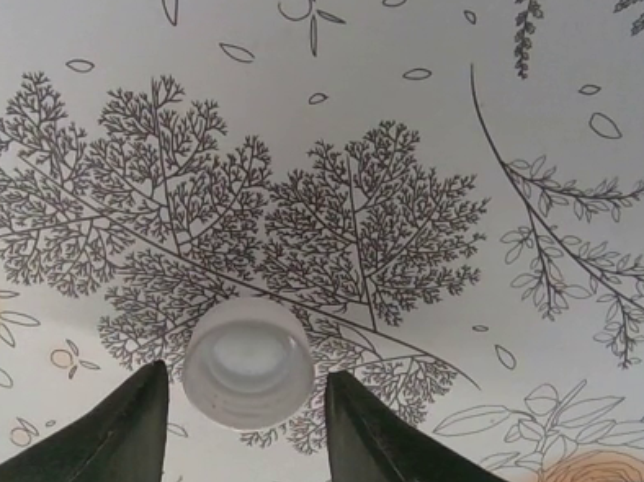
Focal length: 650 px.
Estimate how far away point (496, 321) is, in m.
0.160
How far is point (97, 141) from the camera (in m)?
0.142
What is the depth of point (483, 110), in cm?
13.9
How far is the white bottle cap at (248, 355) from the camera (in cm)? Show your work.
True size: about 3.2 cm
Opposite edges: (248, 298), (248, 428)
Size in pixels = 428 - 298 = 130 px
Depth = focal length * true size / size in pixels = 650 * 3.2 / 130 = 16.0 cm
